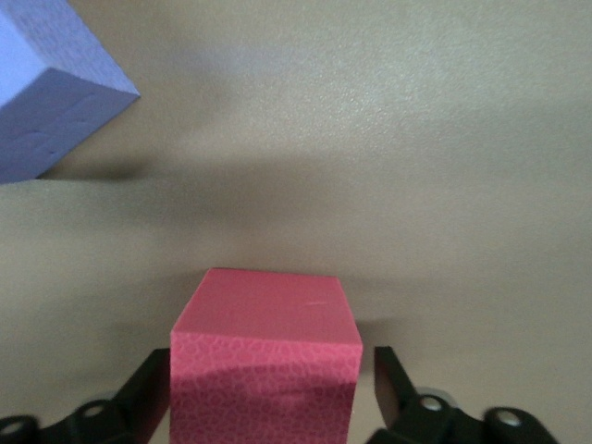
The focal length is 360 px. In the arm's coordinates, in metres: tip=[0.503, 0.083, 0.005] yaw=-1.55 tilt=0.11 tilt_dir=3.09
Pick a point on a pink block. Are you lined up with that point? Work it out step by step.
Pink block: at (265, 344)
Where the gripper would land: (274, 353)
Offset right in the image ~ 0.001 m
Offset up in the image ~ 0.033 m
Image right, in the arm's axes = (cos(yaw), sin(yaw)) = (cos(-1.55), sin(-1.55)) = (0.021, -1.000)
Image up, in the arm's axes = (-sin(yaw), cos(yaw)) = (1.000, 0.021)
Move = offset right * image right + offset up * image up = 0.001 * (0.021, -1.000) + 0.033 * (1.000, 0.021) = (0.033, 0.000) m
New position = tip + move = (0.503, 0.083) + (0.033, 0.000) = (0.536, 0.083) m
Distance to move = sqrt(0.033**2 + 0.000**2) = 0.033 m
Lined up (within 0.02 m)? 0.033 >= 0.02, so no
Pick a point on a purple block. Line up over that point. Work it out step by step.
Purple block: at (65, 87)
Where the gripper would land: (274, 353)
Offset right in the image ~ -0.057 m
Offset up in the image ~ 0.111 m
Image right, in the arm's axes = (cos(yaw), sin(yaw)) = (cos(-1.55), sin(-1.55)) = (0.021, -1.000)
Image up, in the arm's axes = (-sin(yaw), cos(yaw)) = (1.000, 0.021)
Move = offset right * image right + offset up * image up = -0.057 * (0.021, -1.000) + 0.111 * (1.000, 0.021) = (0.110, 0.059) m
New position = tip + move = (0.503, 0.083) + (0.110, 0.059) = (0.613, 0.142) m
Distance to move = sqrt(0.110**2 + 0.059**2) = 0.125 m
Lined up before the move (within 0.02 m)? 0.125 >= 0.02, so no
